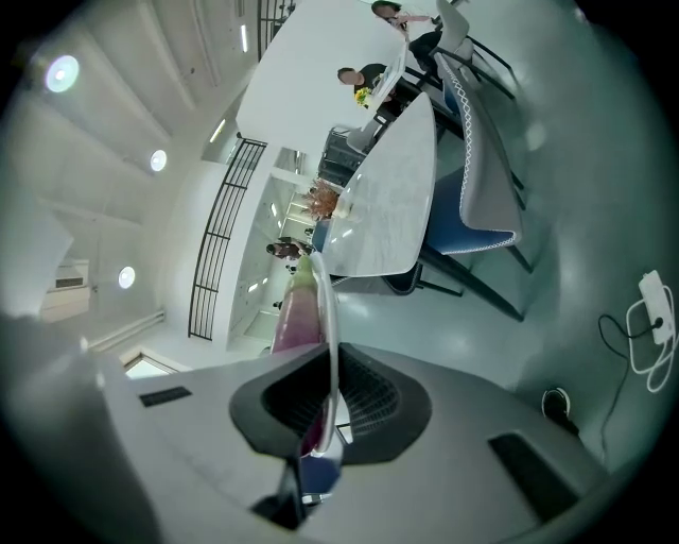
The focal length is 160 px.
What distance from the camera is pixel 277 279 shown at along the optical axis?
7.644 meters

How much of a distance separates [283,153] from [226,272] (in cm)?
425.6

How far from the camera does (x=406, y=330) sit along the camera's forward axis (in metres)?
1.209

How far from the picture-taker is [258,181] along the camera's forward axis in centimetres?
411.5

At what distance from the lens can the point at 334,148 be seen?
9.700 ft

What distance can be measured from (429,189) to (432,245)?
1.377 feet

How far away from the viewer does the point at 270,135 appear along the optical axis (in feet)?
11.949

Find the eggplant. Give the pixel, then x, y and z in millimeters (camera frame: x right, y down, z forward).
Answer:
(293,311), at (-35, 33, 119)

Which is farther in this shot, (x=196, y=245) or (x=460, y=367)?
(x=196, y=245)

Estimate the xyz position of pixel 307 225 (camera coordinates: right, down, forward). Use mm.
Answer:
(-1640, -2230, 8107)

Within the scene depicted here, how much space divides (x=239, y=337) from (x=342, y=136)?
271.49 inches

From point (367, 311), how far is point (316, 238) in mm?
1072

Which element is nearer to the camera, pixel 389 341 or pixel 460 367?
pixel 460 367

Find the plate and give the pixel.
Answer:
(332, 309)

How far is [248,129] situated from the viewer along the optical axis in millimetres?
3412

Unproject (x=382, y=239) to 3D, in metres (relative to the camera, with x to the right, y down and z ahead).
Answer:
(0.119, -0.078, 0.421)

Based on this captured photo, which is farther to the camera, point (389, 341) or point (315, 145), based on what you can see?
point (315, 145)

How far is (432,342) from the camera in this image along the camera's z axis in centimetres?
94.4

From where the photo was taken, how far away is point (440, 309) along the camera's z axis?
0.958 meters
